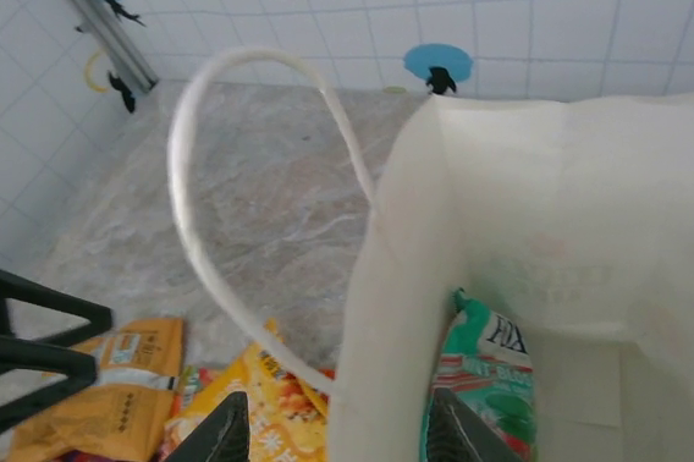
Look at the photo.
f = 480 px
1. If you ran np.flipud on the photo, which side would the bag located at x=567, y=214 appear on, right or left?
Right
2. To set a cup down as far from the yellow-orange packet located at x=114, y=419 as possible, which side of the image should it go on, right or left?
Right
